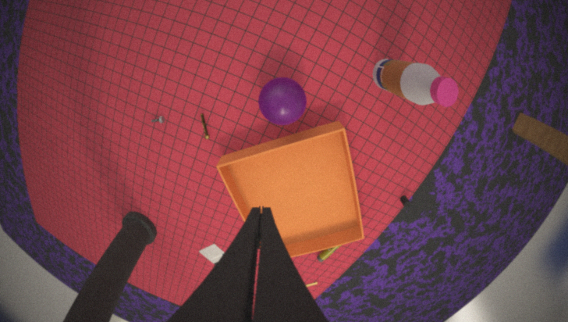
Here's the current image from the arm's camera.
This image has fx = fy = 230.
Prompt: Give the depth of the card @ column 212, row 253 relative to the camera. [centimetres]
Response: 49.5

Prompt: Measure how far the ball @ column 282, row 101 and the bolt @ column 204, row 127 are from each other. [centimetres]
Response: 14.7

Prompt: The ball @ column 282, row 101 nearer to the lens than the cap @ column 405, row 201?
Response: yes

